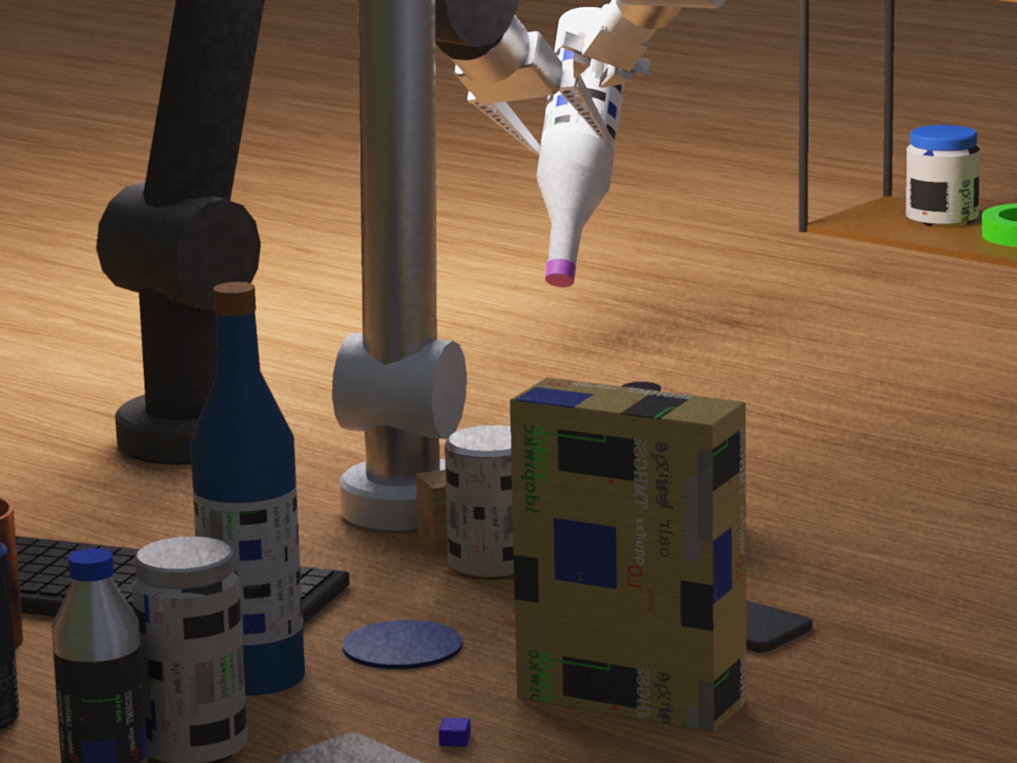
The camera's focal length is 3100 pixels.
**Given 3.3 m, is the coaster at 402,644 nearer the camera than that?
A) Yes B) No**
A

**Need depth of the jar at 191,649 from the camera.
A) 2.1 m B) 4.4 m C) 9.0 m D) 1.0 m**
A

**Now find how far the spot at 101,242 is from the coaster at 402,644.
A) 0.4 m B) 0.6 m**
B

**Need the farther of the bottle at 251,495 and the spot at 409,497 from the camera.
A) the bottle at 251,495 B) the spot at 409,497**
B

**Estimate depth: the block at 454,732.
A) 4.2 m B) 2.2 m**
B

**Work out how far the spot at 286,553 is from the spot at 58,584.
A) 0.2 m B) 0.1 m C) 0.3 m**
C

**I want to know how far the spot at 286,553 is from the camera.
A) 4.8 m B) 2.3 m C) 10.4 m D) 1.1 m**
B

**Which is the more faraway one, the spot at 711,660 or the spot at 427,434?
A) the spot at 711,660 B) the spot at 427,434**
B

